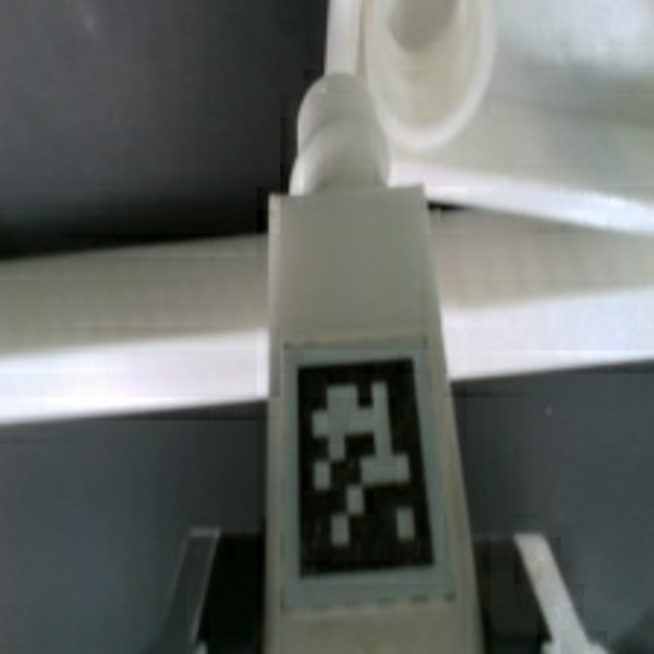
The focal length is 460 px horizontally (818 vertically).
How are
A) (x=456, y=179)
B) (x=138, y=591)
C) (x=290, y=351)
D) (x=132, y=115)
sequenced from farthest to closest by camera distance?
(x=138, y=591) → (x=132, y=115) → (x=456, y=179) → (x=290, y=351)

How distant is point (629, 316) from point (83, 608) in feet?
1.06

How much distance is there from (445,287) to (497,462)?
108 millimetres

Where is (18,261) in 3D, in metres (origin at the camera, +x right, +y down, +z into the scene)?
(-0.122, -0.013, 0.181)

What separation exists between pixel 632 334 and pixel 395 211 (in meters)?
0.12

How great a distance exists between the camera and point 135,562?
0.28 meters

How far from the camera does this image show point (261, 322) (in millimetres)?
162

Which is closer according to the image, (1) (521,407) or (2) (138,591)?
(1) (521,407)

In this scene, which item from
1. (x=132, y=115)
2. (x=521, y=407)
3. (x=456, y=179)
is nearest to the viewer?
(x=456, y=179)

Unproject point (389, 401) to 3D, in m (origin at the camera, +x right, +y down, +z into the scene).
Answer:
(0.009, 0.007, 0.073)

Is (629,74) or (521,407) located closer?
(629,74)

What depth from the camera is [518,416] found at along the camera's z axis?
22.9cm

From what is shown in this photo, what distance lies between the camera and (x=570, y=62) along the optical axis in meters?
0.15

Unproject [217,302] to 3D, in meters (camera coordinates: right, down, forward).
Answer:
(-0.041, -0.004, 0.166)

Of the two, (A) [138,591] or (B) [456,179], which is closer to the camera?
(B) [456,179]

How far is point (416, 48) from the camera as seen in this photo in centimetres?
14.0

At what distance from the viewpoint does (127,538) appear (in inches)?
10.70

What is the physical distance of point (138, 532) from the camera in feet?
0.88

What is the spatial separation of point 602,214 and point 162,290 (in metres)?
0.15

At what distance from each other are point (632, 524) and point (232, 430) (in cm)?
23.3

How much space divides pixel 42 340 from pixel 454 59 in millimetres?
148

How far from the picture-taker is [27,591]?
0.30 metres

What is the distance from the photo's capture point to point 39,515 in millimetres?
261
